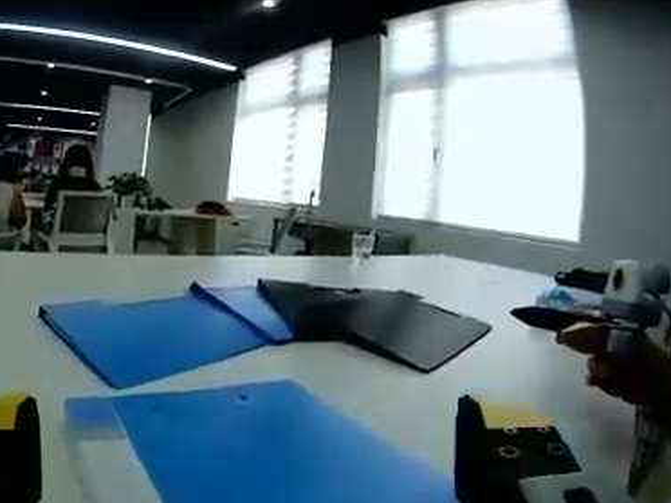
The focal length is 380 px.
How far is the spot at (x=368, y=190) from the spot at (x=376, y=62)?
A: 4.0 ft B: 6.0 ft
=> A
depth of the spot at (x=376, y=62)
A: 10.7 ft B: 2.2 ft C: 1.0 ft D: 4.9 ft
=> A
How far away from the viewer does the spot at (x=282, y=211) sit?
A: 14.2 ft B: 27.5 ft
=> A
